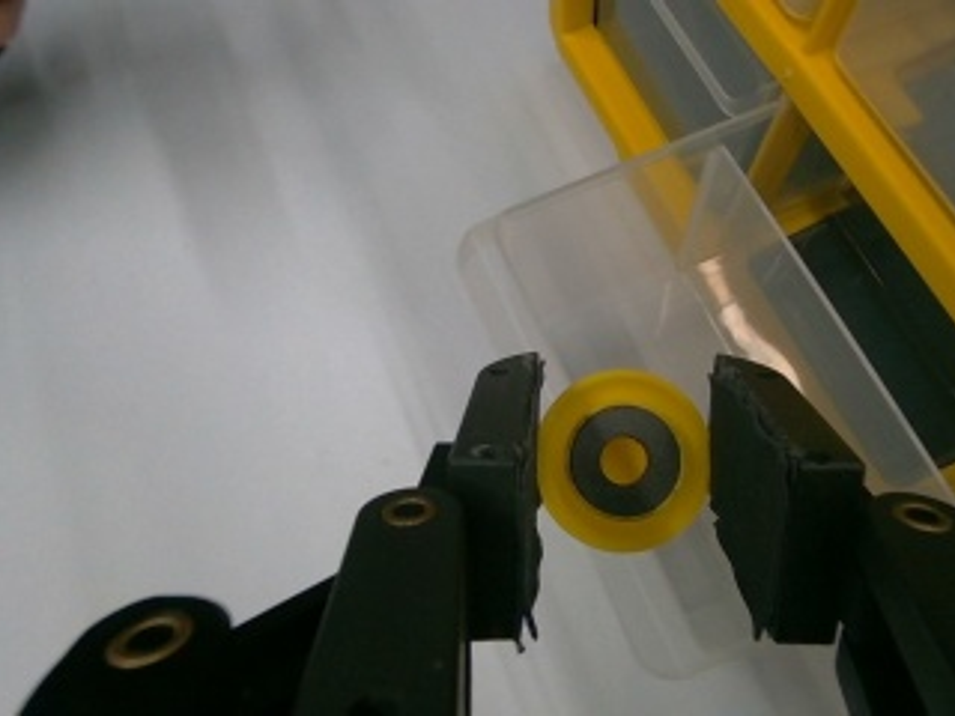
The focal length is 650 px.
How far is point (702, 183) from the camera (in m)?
0.193
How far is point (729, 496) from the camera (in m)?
0.085
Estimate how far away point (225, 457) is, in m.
0.252
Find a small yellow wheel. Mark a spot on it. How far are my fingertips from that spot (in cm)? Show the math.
Where the fingertips would meet: pixel (611, 395), depth ≈ 11.2 cm
Small yellow wheel: pixel (625, 457), depth ≈ 8.8 cm
Forward = object depth - fingertip depth = 8.8 - 11.2 = -2.4 cm
Right of the fingertips ≈ 0.0 cm
Down from the fingertips ≈ 0.7 cm
Total distance = √(forward² + right² + down²) = √((-2.4)² + 0.0² + 0.7²) = 2.5 cm
